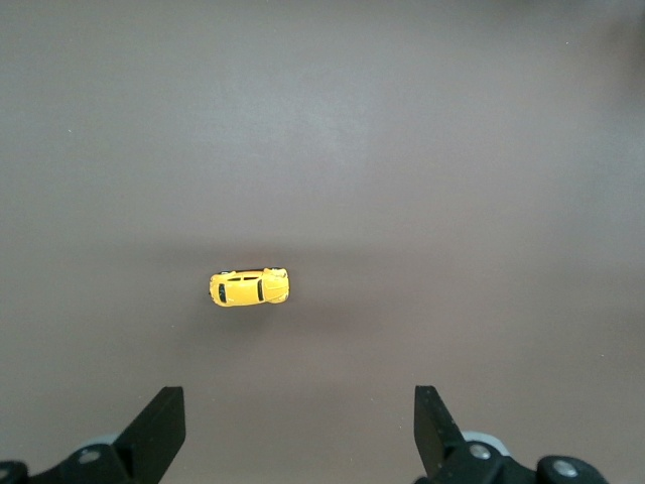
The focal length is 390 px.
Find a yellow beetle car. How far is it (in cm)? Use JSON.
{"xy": [254, 286], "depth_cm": 51.0}
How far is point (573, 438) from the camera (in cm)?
64.7
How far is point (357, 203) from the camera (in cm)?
54.4
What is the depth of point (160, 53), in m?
0.487
